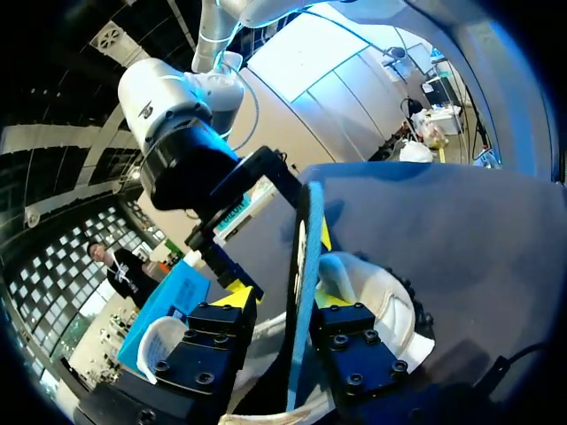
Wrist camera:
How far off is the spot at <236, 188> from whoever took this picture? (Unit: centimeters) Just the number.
16.8

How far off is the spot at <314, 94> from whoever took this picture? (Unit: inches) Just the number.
69.9

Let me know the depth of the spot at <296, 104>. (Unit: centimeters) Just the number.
178.7

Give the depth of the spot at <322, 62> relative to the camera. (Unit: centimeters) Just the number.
123.1

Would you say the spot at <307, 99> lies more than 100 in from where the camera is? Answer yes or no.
No.

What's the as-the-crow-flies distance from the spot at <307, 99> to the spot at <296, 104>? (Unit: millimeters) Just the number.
155

